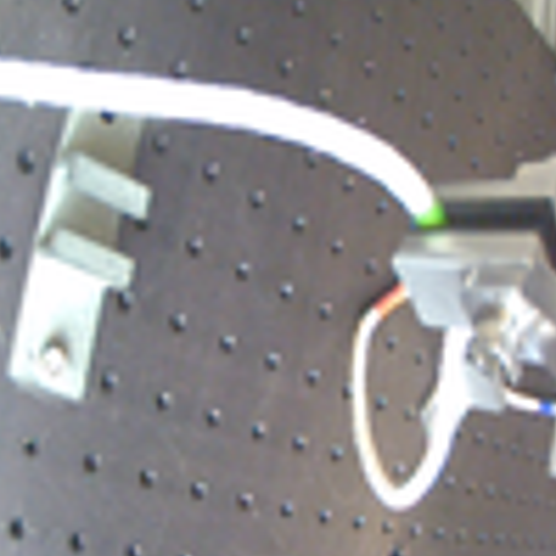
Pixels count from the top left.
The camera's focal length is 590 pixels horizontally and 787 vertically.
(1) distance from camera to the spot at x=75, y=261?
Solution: Approx. 7.4 in
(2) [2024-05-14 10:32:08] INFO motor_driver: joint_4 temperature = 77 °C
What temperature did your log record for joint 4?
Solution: The log recorded 77 °C for joint 4.
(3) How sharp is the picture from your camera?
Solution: The picture is rather blurry, with little fine detail.
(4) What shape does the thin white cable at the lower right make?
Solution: A narrow U-shaped loop
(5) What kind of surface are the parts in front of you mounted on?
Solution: They are on a dark board covered with a regular grid of small holes.
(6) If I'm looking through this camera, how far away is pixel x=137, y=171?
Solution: Approx. 9.1 in
